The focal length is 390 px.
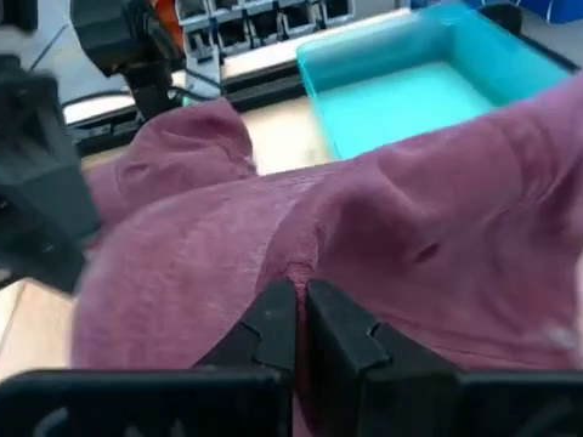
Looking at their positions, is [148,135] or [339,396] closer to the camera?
[339,396]

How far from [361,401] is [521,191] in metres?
0.13

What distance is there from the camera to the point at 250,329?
72 mm

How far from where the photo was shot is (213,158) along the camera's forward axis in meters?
0.35

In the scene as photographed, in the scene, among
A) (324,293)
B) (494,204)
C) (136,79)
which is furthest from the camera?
(136,79)

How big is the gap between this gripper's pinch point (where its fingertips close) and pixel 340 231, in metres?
0.03

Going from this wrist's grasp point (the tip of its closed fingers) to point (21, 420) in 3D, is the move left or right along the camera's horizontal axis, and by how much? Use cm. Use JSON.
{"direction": "left", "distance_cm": 2.7}

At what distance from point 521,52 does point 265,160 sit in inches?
9.67

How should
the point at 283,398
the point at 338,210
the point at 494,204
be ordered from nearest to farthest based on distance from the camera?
the point at 283,398 → the point at 338,210 → the point at 494,204

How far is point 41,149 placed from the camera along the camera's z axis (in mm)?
152

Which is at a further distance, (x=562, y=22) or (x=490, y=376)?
(x=562, y=22)

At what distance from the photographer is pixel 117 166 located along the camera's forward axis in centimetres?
37.0

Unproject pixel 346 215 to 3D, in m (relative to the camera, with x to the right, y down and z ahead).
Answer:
(0.017, -0.001, 0.129)

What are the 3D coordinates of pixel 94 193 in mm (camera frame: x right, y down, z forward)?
(-187, -24, 361)

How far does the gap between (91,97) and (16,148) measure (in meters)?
0.54

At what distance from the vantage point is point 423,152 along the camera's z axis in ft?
0.47

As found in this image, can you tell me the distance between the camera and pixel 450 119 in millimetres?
400

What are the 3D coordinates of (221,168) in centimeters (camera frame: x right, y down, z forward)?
(-6.1, -4.4, 34.2)

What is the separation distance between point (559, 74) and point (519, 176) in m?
0.22

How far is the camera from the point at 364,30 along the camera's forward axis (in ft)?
1.47

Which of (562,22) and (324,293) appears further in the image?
(562,22)

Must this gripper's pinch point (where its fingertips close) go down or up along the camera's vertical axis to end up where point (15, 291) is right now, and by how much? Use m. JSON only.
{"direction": "down", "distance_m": 0.050}

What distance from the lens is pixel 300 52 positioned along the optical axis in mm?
437

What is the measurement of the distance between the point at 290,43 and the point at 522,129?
498mm

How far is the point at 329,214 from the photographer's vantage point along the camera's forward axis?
4.91 inches

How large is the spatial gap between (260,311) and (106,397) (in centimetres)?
4.7

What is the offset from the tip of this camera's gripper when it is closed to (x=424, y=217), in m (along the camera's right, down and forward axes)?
(0.043, -0.020, 0.029)
